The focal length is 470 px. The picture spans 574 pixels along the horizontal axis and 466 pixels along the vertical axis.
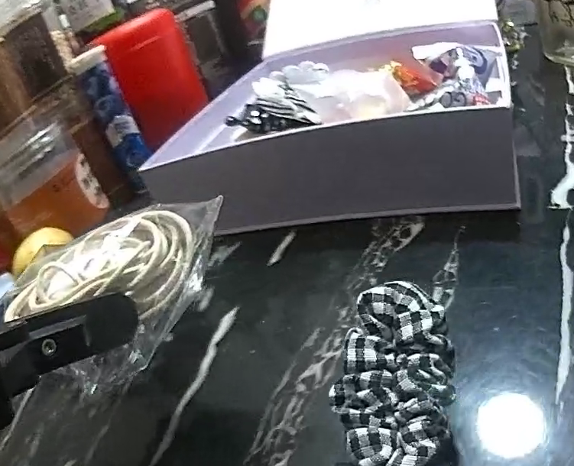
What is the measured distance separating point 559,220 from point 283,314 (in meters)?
0.14

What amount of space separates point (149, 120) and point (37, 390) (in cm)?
26.7

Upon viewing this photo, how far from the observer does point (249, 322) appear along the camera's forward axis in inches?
8.84

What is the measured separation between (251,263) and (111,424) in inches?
4.54

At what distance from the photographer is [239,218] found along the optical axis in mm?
293

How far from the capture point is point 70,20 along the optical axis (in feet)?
1.31

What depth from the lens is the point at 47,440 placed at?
214 mm

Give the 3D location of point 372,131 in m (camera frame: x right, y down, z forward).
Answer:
(0.040, -0.052, 0.231)

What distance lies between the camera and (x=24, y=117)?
347mm

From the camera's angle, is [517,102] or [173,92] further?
[173,92]

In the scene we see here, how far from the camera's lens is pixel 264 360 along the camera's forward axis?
0.20 m

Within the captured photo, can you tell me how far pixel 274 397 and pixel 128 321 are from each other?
67mm

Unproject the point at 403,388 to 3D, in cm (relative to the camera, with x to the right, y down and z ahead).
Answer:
(2.9, 3.9, 11.0)

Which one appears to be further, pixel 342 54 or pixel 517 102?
pixel 342 54

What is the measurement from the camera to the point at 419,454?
0.323ft

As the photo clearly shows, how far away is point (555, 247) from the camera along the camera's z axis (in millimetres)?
193

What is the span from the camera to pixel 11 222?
1.181 ft

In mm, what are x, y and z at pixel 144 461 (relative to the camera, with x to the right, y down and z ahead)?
(-65, 92, 178)

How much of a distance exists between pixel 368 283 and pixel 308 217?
0.07 meters

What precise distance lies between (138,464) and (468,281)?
165 millimetres

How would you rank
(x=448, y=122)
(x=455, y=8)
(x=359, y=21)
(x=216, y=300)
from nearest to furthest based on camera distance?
(x=448, y=122) < (x=216, y=300) < (x=455, y=8) < (x=359, y=21)

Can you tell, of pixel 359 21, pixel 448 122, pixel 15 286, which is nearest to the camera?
pixel 15 286
